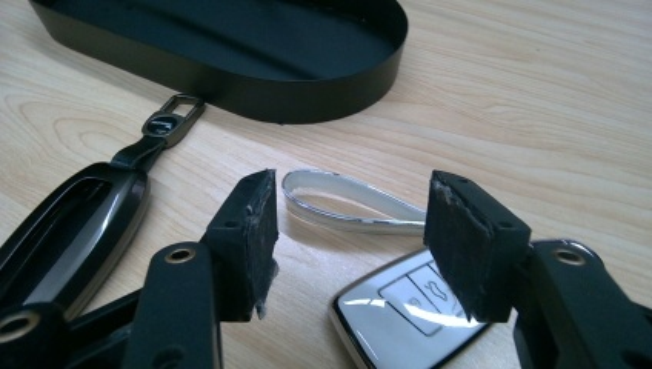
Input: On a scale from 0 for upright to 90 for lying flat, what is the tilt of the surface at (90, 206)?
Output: roughly 86 deg
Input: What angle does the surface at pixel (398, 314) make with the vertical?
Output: roughly 87 deg
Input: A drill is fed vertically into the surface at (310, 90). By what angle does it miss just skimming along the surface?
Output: roughly 3 deg
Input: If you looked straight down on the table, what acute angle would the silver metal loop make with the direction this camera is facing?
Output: roughly 81 deg
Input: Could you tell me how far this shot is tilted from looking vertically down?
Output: roughly 39 deg
